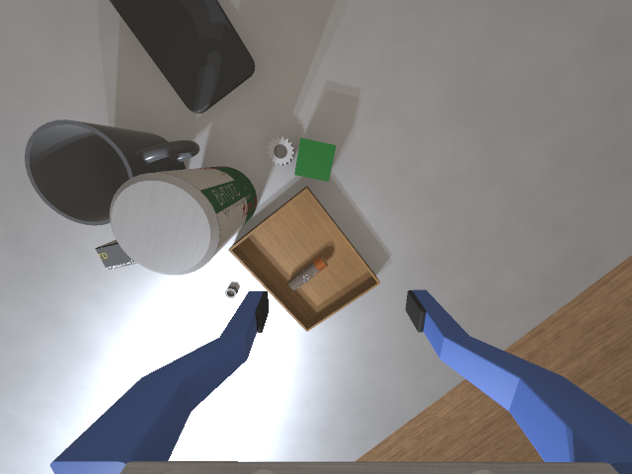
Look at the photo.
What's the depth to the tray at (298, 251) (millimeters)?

About 280 millimeters from the camera.

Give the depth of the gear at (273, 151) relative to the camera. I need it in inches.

It's about 9.3 inches away.

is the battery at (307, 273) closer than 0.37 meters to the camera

yes

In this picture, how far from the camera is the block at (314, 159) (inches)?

8.7 inches or so.

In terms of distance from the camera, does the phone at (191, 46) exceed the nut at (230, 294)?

no

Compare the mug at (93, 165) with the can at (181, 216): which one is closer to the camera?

Looks like the can.

